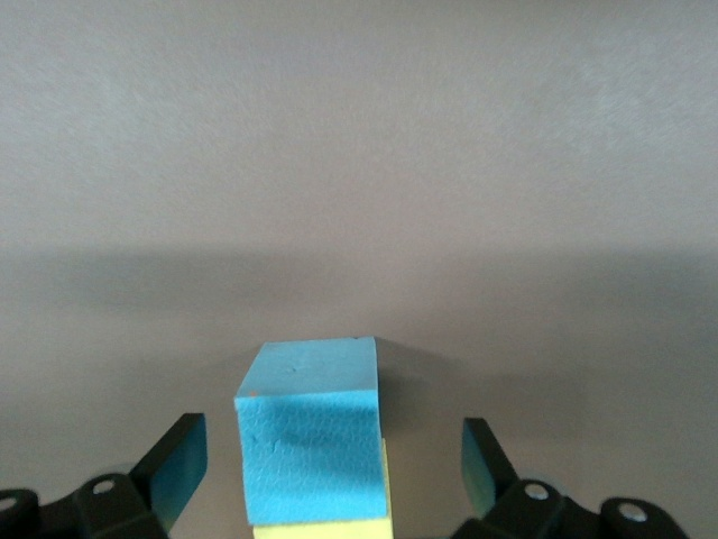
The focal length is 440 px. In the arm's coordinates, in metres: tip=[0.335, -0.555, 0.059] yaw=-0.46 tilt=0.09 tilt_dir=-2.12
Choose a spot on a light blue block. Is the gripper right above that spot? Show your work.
Light blue block: at (313, 438)
Spot straight below the gripper: (337, 424)
Error right in the image ≈ -0.010 m
Error up in the image ≈ -0.006 m
Image right, in the arm's axes = (cos(yaw), sin(yaw)) = (cos(-0.46), sin(-0.46)) = (0.896, -0.444)
Image up, in the arm's axes = (-sin(yaw), cos(yaw)) = (0.444, 0.896)
Move = error right · image right + error up · image up = -0.010 · (0.896, -0.444) + (-0.006) · (0.444, 0.896) = (-0.012, -0.001) m
Target = tip + move = (0.335, -0.555) + (-0.012, -0.001) = (0.323, -0.556) m
Length of the move = √((-0.012)² + (-0.001)²) = 0.012 m
Lined up (within 0.02 m)? 0.012 < 0.02, so yes
